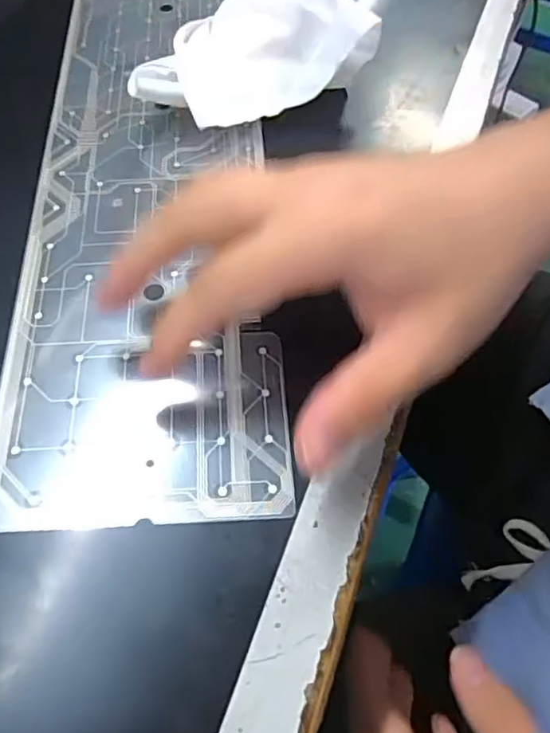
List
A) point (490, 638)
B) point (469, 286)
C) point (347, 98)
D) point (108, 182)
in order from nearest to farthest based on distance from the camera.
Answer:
point (469, 286), point (108, 182), point (347, 98), point (490, 638)

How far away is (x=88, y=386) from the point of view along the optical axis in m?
0.23

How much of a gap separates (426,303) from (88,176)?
7.28 inches

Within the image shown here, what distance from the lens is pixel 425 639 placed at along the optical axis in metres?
0.52

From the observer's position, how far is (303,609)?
0.20 meters

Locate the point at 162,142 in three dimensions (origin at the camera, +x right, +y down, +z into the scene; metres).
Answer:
(-0.059, -0.117, 0.299)

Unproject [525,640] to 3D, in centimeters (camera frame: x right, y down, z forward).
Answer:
(14.2, 15.4, 36.2)

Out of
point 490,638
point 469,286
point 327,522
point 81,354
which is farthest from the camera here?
point 490,638

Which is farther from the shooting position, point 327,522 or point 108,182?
point 108,182

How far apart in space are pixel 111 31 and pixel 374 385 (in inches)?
11.40

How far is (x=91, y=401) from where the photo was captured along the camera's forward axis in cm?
23.0

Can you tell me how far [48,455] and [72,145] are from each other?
166mm

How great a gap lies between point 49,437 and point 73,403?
0.01 meters

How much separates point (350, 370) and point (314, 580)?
0.235 ft

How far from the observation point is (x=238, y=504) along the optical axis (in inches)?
8.47

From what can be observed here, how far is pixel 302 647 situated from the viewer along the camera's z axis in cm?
19.6

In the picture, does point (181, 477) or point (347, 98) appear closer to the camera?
point (181, 477)

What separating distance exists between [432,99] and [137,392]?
0.23m

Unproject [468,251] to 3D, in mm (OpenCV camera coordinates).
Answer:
(59, -36, 183)

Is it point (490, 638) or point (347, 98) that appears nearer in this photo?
point (347, 98)

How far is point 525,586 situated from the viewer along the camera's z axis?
380 millimetres

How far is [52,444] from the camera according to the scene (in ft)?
0.73

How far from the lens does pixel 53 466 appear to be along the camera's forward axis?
218mm
